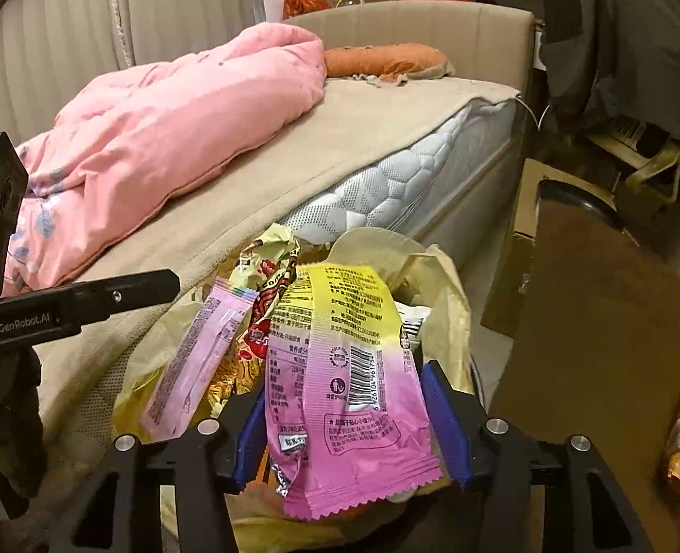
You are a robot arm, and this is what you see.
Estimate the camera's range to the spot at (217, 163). approximately 33.4 cm
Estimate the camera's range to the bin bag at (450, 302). approximately 16.5 cm
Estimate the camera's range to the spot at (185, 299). approximately 21.1 cm
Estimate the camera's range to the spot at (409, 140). approximately 37.4 cm
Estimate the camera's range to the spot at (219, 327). approximately 16.9 cm
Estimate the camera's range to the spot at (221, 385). approximately 15.8 cm
